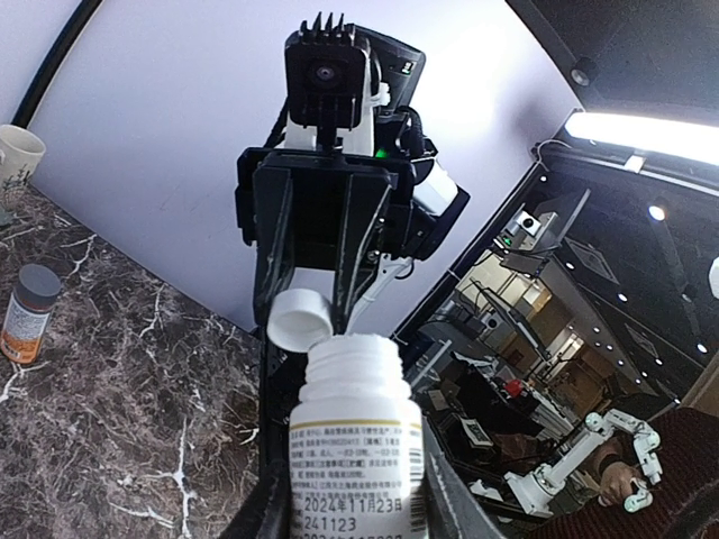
Operator: Depth reading at the white cap near column 300, row 322?
Robot: Approx. 0.154 meters
Operator: Am I right that the white cap near column 300, row 322 is wider than 0.05 meters? (Y/N)
Robot: N
Operator: depth of the bottle near column 355, row 423
Robot: Approx. 0.078 meters
